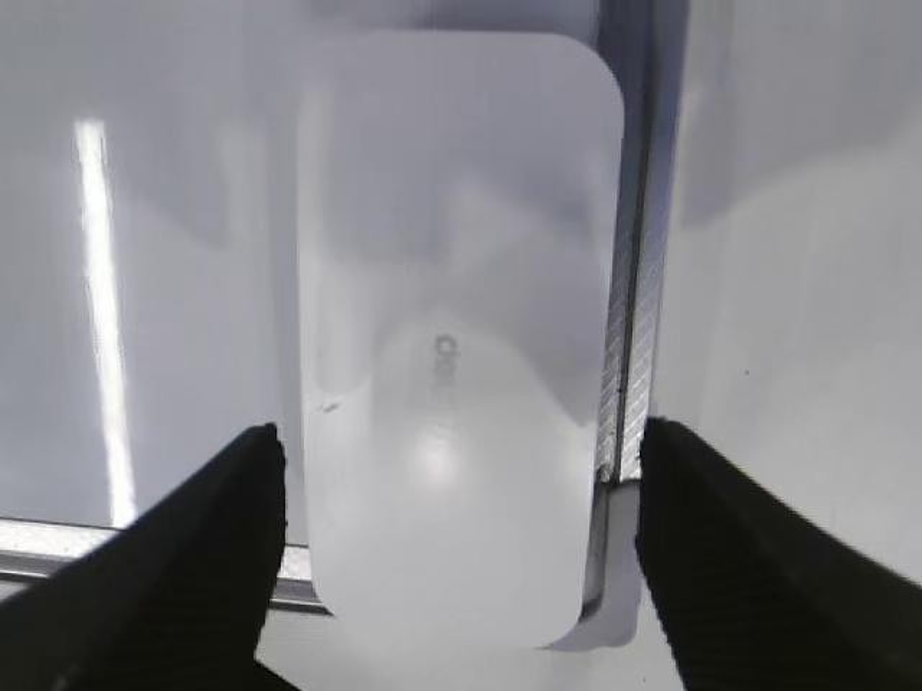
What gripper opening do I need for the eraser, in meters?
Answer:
0.07 m
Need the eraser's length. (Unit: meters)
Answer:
0.14 m
